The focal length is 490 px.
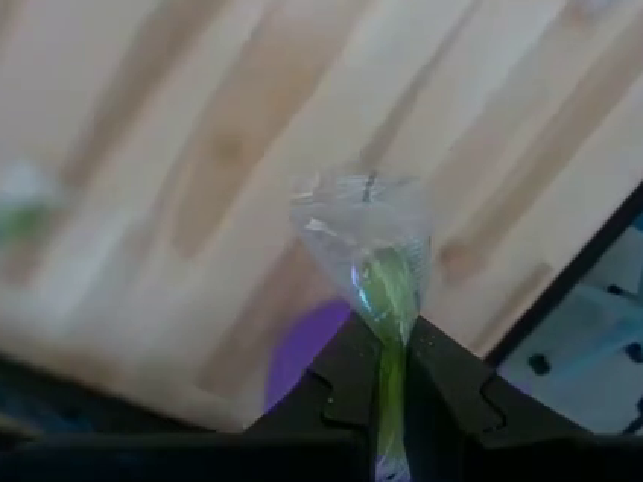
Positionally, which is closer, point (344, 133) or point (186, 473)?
point (186, 473)

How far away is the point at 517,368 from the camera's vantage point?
1.524 metres

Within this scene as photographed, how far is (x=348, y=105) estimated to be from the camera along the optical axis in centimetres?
28.0

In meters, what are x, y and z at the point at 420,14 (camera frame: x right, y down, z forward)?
(0.054, -0.124, 0.267)

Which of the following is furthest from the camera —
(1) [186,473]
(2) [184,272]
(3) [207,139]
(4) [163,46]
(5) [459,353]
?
(2) [184,272]

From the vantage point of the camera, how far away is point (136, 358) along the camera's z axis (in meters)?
0.322

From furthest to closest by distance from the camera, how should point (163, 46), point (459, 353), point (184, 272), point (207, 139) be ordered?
point (184, 272)
point (207, 139)
point (163, 46)
point (459, 353)

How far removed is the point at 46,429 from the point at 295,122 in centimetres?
23.6

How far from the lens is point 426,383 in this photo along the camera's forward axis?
75 mm

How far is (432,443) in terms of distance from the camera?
0.072 m

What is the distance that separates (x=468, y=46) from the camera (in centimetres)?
27.9

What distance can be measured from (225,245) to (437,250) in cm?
14.0

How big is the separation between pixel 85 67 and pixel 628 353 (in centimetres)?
183.0

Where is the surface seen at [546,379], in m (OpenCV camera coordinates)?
(0.739, 0.454, 1.575)

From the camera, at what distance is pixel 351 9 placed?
0.259m

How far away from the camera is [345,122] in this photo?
0.931 feet

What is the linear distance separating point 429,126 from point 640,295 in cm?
142.3

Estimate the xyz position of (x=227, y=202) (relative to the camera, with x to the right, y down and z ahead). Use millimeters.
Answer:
(-55, -22, 290)

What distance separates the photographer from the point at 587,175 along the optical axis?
329 mm

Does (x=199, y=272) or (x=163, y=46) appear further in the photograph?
(x=199, y=272)

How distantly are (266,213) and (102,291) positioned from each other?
10.8 centimetres

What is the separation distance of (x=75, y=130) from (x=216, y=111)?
2.85 inches

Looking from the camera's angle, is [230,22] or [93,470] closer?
[93,470]
